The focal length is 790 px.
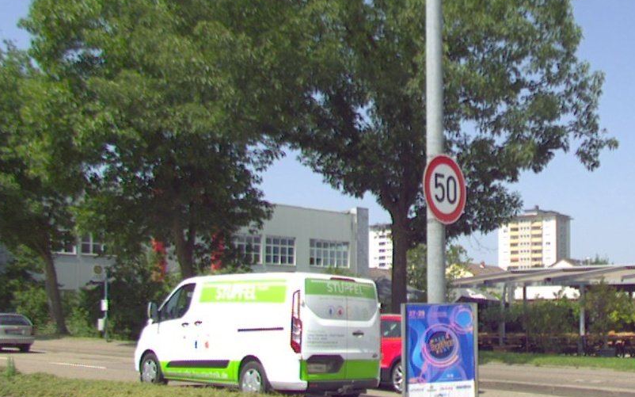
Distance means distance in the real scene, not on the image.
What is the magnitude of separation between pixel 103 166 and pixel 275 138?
1408 centimetres

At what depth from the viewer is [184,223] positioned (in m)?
32.5

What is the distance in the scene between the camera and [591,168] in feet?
72.0

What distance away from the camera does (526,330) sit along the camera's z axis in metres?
29.5

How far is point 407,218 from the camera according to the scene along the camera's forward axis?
81.4ft

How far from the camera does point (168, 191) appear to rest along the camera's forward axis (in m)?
32.7

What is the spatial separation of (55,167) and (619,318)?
67.2ft

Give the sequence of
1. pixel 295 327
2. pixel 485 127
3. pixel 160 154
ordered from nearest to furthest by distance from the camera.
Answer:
pixel 295 327, pixel 485 127, pixel 160 154

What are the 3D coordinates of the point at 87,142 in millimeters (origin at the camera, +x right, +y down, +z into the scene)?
(-7340, -1690, 27806)

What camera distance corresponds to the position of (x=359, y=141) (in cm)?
2247

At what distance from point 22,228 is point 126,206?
369 inches

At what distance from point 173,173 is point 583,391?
21.9m

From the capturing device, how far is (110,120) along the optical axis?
27.3 meters

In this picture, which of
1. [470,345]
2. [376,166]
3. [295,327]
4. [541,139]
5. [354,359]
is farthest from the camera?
[376,166]

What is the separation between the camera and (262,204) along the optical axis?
35341mm

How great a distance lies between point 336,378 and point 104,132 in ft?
61.3

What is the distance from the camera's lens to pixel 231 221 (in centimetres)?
3428

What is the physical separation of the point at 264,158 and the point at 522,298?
10.0 metres

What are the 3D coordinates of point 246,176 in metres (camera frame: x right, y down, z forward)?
(-2.73, -0.82, 32.98)

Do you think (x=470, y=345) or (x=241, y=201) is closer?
(x=470, y=345)

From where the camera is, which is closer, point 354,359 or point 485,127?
point 354,359

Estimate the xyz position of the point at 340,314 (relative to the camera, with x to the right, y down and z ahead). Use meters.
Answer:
(0.31, 1.48, 10.44)

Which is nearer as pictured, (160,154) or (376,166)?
(376,166)
